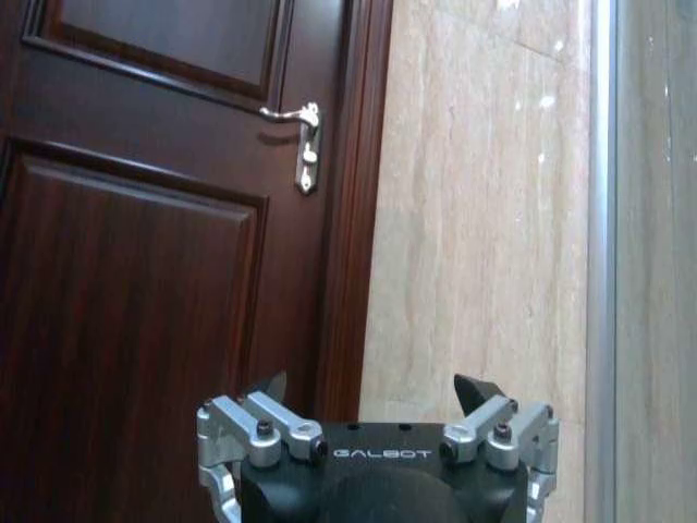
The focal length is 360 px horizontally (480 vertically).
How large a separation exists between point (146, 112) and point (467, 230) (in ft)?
2.091

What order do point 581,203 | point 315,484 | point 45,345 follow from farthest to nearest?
point 581,203 → point 45,345 → point 315,484

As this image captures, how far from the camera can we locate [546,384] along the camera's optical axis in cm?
70.3

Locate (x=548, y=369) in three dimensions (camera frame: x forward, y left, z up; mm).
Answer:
(708, -394, -158)

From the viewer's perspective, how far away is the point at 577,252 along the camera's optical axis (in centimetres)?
75.8

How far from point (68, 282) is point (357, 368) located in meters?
0.511

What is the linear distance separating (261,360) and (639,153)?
93.4cm

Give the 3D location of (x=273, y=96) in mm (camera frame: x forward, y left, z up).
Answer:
(726, 163, 261)

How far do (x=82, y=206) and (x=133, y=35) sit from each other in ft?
0.863

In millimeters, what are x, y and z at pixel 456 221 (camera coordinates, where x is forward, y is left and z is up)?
(693, -204, 64)

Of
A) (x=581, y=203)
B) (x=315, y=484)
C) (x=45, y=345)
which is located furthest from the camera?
(x=581, y=203)

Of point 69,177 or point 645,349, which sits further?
point 645,349

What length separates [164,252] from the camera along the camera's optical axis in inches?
25.49

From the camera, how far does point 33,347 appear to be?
23.06 inches

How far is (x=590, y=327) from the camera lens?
2.419 feet

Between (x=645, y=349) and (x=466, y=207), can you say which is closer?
(x=466, y=207)

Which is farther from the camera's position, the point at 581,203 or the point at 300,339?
the point at 581,203

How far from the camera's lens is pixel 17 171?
0.601 m

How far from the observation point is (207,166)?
0.678 m

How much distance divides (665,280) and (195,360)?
1.038 metres

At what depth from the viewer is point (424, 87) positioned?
27.89 inches

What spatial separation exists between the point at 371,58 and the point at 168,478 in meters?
0.685

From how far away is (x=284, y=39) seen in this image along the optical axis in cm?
74.6
